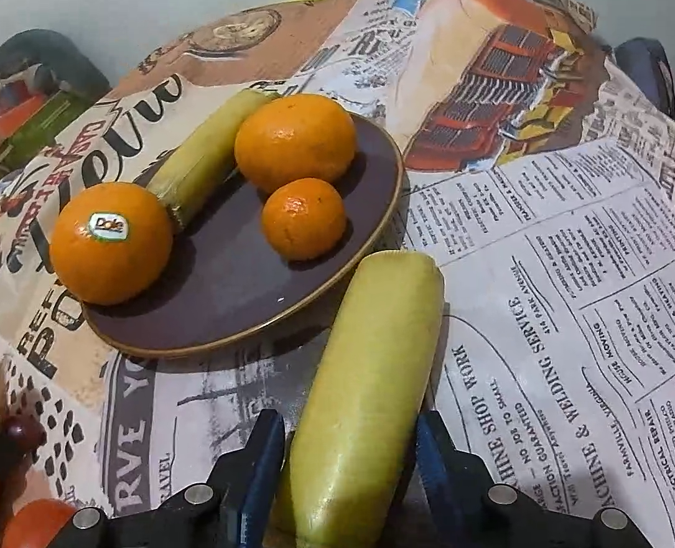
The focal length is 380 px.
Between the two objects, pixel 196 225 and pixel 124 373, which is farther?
pixel 196 225

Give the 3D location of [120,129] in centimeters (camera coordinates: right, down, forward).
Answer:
(-22.2, -15.7, 33.4)

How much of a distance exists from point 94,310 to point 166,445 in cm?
8.9

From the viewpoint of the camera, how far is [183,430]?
135mm

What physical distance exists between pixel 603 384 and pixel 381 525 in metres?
0.093

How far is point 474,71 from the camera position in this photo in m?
0.264

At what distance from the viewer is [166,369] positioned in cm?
15.8

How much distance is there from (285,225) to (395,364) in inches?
3.06

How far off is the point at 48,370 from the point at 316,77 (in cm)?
31.8

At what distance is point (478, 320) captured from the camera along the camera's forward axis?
0.467ft

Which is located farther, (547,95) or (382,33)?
(382,33)

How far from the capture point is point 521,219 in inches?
6.54

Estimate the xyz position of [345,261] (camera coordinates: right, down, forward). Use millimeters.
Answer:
(3, -5, 152)

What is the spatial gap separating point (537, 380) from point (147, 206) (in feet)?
0.610

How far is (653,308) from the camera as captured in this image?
0.401 feet

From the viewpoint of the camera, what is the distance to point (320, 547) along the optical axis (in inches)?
3.13

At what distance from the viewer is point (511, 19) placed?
1.009 feet

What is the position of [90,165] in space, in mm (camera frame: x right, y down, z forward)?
(-238, -114, 310)

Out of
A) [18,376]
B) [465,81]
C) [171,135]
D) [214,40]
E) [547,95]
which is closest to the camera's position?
[18,376]

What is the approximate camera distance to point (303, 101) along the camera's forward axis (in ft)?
0.612

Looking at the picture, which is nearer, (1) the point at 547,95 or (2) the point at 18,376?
(2) the point at 18,376

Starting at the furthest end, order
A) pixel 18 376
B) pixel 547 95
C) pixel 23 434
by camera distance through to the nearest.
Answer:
pixel 547 95 → pixel 18 376 → pixel 23 434
